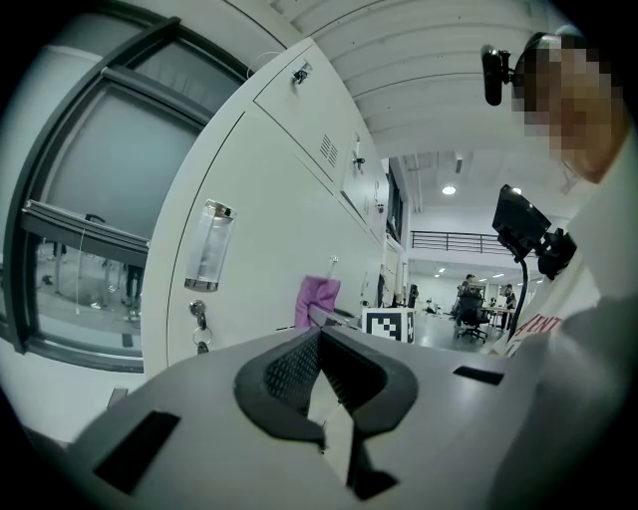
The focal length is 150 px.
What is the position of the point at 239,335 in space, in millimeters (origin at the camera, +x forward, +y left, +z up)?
(196, 120, -122)

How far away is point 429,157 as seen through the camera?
3.45 meters

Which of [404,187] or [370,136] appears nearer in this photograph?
[370,136]

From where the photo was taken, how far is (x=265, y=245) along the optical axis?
0.743ft

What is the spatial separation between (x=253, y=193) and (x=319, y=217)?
16.4 centimetres

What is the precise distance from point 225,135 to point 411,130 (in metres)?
1.90

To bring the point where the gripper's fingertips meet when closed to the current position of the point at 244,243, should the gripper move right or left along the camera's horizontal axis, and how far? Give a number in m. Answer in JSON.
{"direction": "left", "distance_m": 0.112}

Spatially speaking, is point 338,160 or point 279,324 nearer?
point 279,324

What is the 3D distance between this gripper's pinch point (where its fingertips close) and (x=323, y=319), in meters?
0.17

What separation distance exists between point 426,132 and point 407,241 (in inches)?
177.51

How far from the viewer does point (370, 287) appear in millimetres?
720

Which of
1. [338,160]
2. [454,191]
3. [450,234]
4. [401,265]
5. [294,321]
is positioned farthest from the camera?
[450,234]

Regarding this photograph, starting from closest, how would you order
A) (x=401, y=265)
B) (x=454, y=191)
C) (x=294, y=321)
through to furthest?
(x=294, y=321) < (x=401, y=265) < (x=454, y=191)

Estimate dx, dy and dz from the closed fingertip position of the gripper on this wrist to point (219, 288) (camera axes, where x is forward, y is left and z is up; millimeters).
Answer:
(62, 137, 10)

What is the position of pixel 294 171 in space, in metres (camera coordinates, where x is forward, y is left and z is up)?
(0.257, 0.046, 0.154)

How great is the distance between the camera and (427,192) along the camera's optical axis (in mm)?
4814

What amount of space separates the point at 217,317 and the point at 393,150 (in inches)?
78.21

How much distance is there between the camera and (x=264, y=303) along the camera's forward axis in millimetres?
232

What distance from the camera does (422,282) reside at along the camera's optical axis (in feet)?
20.06

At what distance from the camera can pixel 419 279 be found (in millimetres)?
6183

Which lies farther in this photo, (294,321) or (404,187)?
(404,187)

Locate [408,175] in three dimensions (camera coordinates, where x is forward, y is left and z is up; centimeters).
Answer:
(417.4, -289.3, 257.6)

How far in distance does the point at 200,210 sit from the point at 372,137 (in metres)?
2.01

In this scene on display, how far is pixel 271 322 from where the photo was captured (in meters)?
0.24

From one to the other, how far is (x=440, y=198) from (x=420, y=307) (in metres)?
4.91

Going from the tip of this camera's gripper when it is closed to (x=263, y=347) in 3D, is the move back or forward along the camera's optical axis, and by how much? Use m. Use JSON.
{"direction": "back", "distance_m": 0.035}

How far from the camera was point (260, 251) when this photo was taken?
0.721 feet
